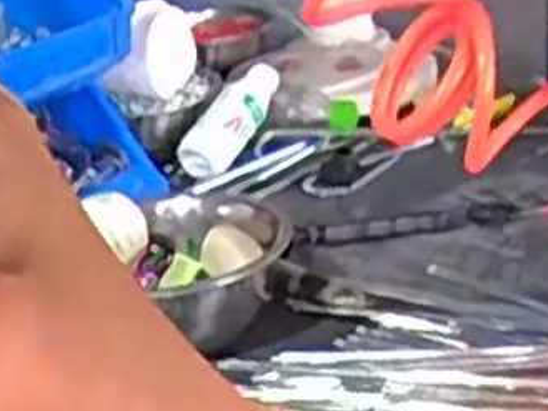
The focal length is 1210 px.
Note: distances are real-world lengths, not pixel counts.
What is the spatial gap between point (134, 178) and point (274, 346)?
319mm

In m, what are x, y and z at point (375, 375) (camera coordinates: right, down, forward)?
(0.066, 0.111, 0.789)

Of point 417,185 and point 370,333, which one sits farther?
point 417,185

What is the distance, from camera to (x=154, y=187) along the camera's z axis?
3.680 ft

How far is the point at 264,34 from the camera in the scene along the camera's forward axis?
5.554 feet

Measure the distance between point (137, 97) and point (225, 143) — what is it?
0.12m

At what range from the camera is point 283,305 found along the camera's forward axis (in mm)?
922

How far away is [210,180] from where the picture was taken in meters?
1.26

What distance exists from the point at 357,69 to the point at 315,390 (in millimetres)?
809

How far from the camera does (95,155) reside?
3.747 ft

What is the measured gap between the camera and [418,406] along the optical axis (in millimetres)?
748

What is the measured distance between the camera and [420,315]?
0.86 meters

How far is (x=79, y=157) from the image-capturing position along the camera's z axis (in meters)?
1.14

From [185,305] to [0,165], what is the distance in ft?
2.27

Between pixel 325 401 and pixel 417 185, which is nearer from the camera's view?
pixel 325 401

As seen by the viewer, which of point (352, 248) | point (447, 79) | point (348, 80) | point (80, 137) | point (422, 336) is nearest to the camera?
point (447, 79)

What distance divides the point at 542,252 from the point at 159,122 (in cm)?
48.3

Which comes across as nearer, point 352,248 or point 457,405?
point 457,405

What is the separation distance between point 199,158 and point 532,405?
596mm

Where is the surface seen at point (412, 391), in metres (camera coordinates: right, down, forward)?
(0.087, 0.118, 0.763)

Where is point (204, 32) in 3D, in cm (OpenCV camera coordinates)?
(-10.5, -25.9, 183.0)

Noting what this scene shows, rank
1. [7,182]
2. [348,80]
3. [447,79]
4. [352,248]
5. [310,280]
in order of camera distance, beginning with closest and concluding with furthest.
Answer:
1. [7,182]
2. [447,79]
3. [310,280]
4. [352,248]
5. [348,80]

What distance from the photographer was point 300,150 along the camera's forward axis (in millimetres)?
1320
